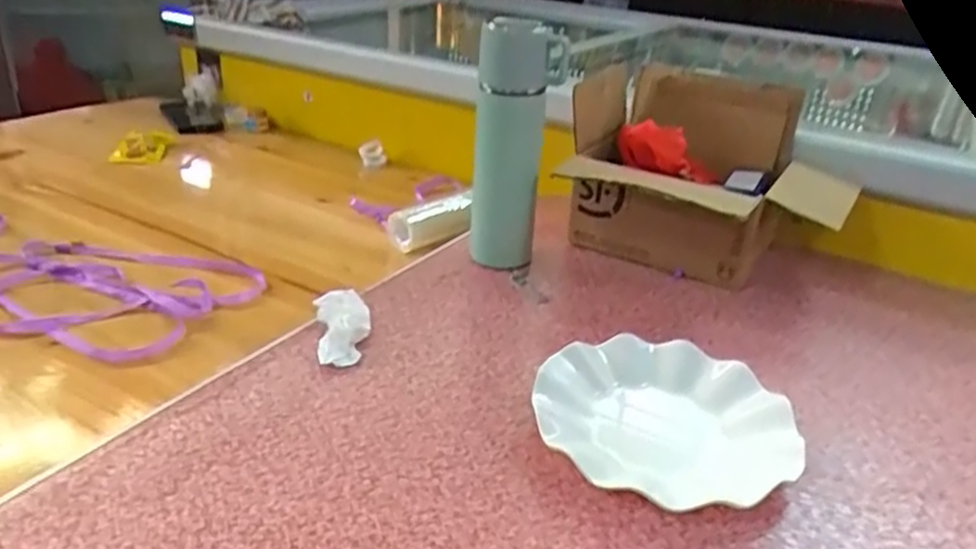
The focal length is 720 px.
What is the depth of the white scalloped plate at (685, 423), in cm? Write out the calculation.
Edges: (535, 377), (804, 468)
True size ≈ 21.3 cm
Apparent size = √((804 − 535)² + (468 − 377)²) = 284 px
Distance = focal length × true size ÷ apparent size = 720 × 21.3 ÷ 284 = 54.0 cm
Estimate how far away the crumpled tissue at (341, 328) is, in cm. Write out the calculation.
Edges: (341, 289), (341, 368)
True size ≈ 6.9 cm
Apparent size = 368 − 289 = 79 px
Distance = focal length × true size ÷ apparent size = 720 × 6.9 ÷ 79 = 62.9 cm
